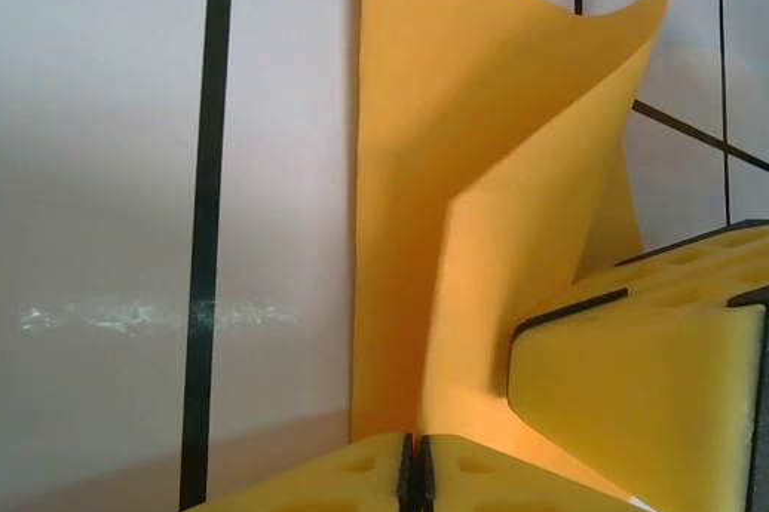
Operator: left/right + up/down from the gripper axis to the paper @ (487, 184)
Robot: Right: 1.2 cm, up: 3.6 cm.
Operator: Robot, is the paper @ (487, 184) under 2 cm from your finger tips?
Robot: No.
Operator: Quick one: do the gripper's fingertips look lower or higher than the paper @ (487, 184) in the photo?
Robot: Lower.
